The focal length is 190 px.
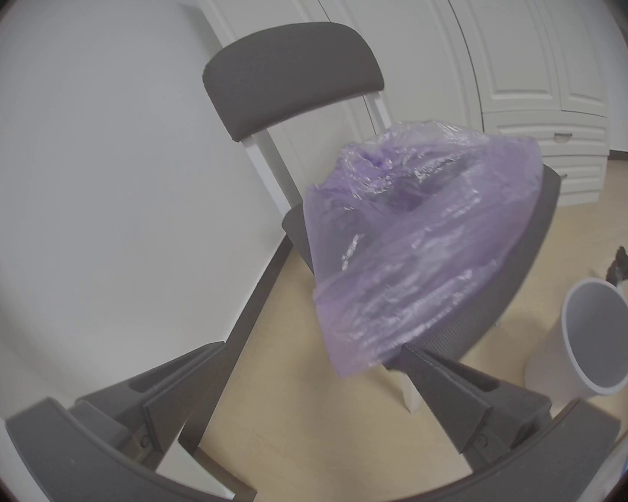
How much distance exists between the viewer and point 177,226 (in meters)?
0.550

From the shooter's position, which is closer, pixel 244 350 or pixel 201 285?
pixel 201 285

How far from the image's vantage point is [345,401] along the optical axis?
1.416 feet

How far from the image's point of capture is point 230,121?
11.42 inches

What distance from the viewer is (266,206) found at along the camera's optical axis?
3.200 feet

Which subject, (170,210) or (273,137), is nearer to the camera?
(170,210)

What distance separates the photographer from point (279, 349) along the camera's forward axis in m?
0.644

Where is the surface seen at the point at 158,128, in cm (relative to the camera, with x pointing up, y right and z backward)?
(42.8, -53.9, -47.9)

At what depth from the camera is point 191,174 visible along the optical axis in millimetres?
607

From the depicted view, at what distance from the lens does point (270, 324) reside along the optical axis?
75.4 centimetres

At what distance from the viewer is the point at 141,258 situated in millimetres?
437

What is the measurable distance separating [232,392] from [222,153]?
37.61 inches

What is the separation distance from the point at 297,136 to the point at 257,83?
446 millimetres

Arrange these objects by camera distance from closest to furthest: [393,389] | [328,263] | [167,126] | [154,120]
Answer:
1. [328,263]
2. [393,389]
3. [154,120]
4. [167,126]

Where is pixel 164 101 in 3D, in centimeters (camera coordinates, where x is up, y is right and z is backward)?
(55.3, -55.1, -48.1)

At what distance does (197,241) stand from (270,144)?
0.505m

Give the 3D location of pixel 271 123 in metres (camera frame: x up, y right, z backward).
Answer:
(0.246, -0.081, -0.327)

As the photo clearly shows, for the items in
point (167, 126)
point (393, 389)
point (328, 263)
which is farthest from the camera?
point (167, 126)

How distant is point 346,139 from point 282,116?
1.368ft

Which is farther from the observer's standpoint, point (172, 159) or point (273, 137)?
point (273, 137)

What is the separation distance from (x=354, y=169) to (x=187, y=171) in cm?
63.0

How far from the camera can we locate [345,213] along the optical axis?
0.517 feet

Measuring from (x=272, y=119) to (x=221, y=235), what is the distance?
520 millimetres
